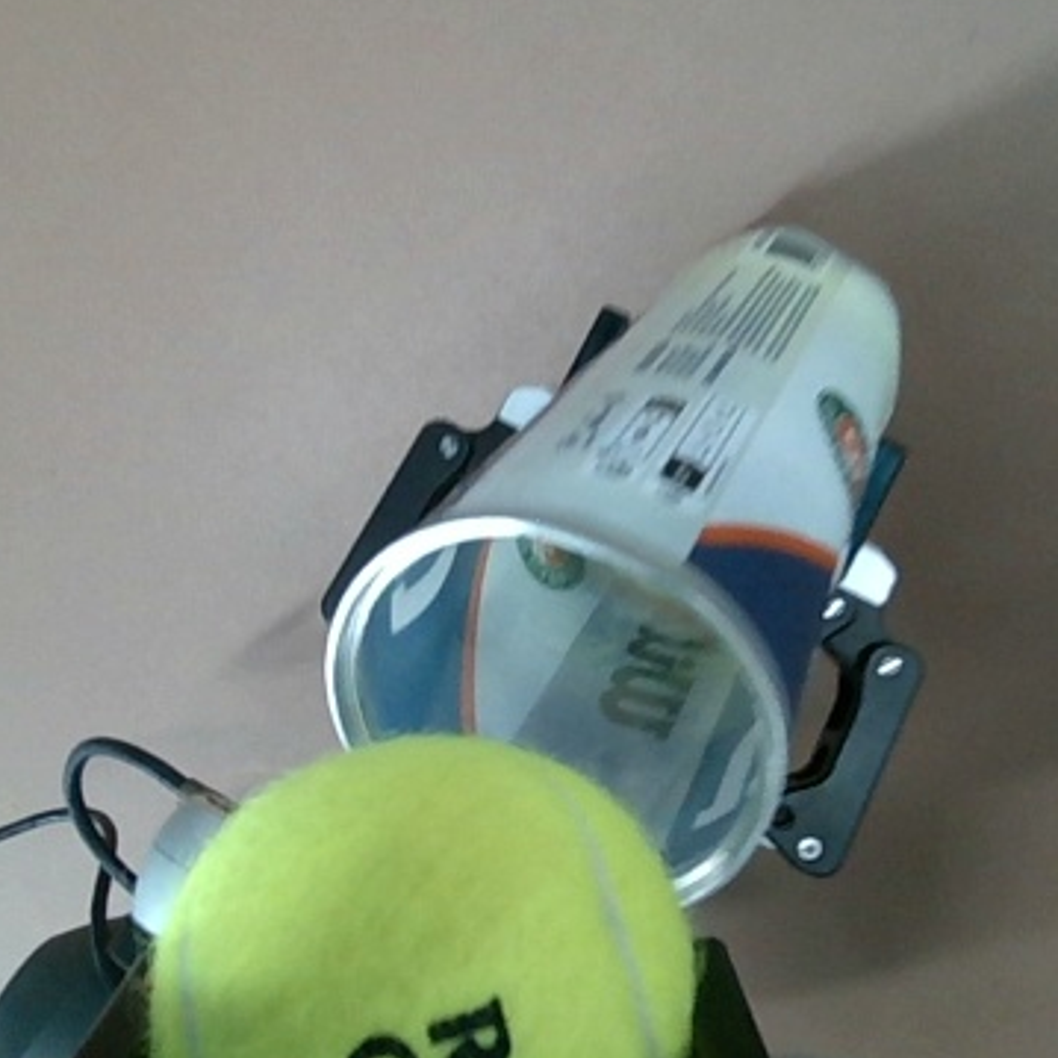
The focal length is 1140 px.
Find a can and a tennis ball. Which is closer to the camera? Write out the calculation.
Can: at (611, 602), depth ≈ 18.6 cm
Tennis ball: at (422, 965), depth ≈ 11.7 cm
Compare the depths: 11.7 < 18.6
Answer: tennis ball
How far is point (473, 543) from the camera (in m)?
0.18
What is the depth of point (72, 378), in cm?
46.0
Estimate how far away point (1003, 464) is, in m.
0.33
